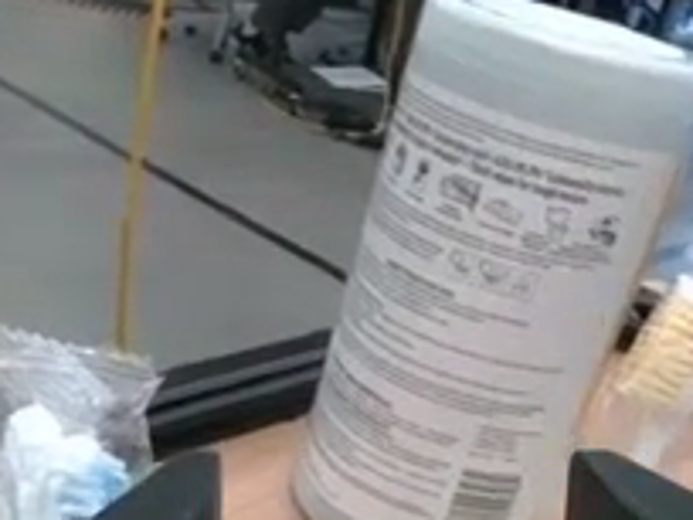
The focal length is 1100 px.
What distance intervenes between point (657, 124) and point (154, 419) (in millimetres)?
232

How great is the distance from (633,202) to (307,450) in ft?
0.547

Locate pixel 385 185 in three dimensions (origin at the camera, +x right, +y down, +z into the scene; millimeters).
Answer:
(14, -27, 408)

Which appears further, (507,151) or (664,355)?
(507,151)

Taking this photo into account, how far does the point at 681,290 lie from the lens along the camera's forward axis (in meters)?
0.234

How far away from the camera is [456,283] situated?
0.387 metres

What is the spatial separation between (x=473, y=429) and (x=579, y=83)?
0.424 ft

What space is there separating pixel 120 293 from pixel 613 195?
236.5 centimetres

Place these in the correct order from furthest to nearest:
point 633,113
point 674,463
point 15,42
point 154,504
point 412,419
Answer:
1. point 15,42
2. point 674,463
3. point 412,419
4. point 633,113
5. point 154,504

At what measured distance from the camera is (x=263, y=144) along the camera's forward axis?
4.246m

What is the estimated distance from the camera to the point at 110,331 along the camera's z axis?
2.467 metres

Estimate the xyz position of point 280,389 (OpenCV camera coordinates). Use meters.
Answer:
(-0.032, 0.061, 0.517)

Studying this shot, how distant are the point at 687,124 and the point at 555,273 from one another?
68mm

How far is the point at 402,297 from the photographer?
399 millimetres

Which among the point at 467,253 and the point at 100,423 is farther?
the point at 467,253

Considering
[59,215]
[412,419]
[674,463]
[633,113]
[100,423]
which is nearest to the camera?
[100,423]

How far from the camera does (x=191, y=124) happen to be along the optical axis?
4.246 meters

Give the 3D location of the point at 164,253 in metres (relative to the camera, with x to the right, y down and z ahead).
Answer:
(-0.499, -0.017, 2.988)

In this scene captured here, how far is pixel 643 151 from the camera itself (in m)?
0.374

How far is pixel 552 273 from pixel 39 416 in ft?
0.825

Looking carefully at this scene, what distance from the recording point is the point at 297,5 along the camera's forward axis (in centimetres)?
508.5

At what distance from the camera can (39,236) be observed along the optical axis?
287.4cm

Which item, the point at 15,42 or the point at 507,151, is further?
the point at 15,42
